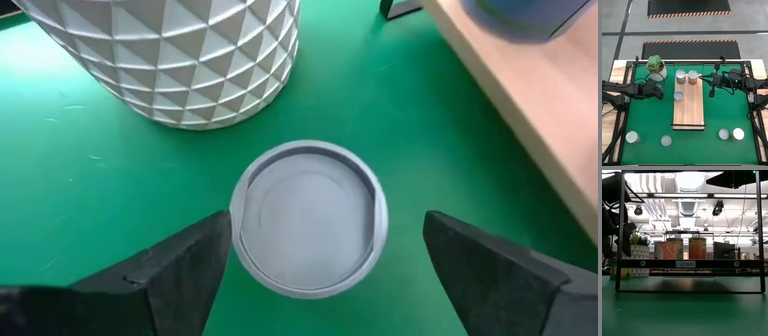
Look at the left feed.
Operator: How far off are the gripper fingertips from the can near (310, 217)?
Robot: The can near (310, 217) is 14 millimetres away.
